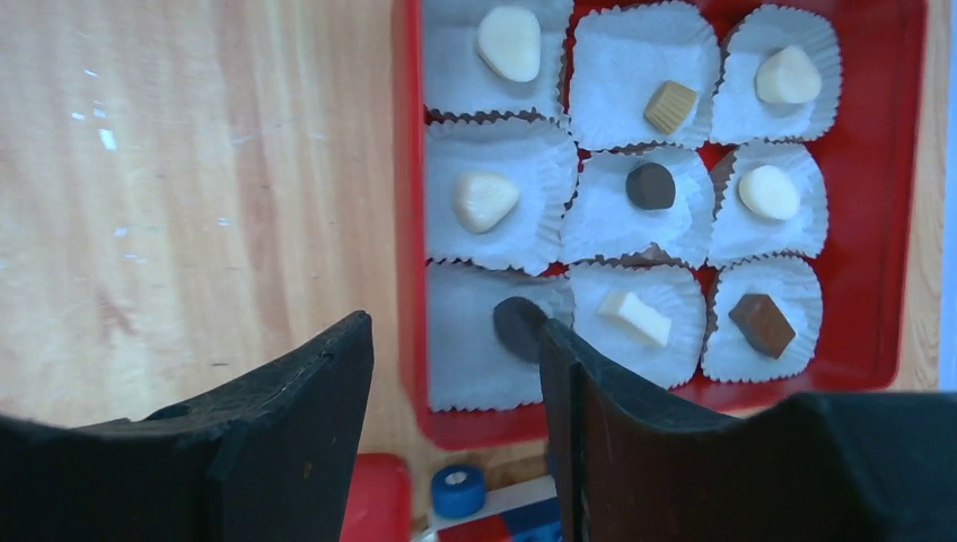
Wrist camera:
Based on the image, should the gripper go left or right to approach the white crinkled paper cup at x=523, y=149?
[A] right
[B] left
A
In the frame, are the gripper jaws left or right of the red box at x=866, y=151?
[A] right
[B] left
B
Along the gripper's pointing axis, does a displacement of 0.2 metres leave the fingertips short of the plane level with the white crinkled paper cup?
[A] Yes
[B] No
B
